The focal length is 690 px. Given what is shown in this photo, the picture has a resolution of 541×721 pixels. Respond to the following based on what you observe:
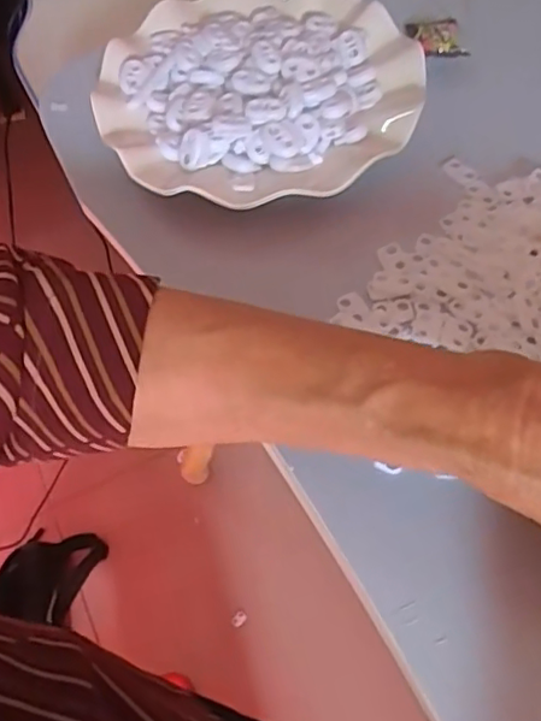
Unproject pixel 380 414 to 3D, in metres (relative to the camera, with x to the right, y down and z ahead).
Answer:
(0.035, 0.017, 0.226)

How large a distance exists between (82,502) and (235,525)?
0.246 m

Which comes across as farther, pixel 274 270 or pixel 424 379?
pixel 274 270

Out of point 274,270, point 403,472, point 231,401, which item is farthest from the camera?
point 274,270

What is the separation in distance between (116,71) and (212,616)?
2.544 ft

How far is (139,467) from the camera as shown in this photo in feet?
3.516

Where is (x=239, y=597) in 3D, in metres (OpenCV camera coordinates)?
(-0.043, 0.318, 0.968)

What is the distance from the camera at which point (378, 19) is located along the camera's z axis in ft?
1.285

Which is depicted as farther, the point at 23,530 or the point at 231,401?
the point at 23,530

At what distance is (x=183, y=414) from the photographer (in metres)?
0.253

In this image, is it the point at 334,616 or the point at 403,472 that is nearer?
the point at 403,472

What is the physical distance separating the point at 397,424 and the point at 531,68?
0.283 meters

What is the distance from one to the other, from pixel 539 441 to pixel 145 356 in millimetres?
132

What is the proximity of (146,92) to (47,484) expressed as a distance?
2.606ft

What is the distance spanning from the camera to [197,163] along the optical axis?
13.70 inches

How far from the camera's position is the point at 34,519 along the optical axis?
1.029 m

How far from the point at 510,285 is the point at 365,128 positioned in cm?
11.3

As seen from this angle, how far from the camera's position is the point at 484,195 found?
1.156 ft

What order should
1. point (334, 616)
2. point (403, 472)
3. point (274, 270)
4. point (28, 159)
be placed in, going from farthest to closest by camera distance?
1. point (28, 159)
2. point (334, 616)
3. point (274, 270)
4. point (403, 472)

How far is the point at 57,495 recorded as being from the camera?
3.458 feet

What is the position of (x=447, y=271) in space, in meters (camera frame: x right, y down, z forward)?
(0.083, -0.042, 0.326)

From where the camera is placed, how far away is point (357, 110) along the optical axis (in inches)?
14.47

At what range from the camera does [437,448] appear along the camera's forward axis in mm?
221
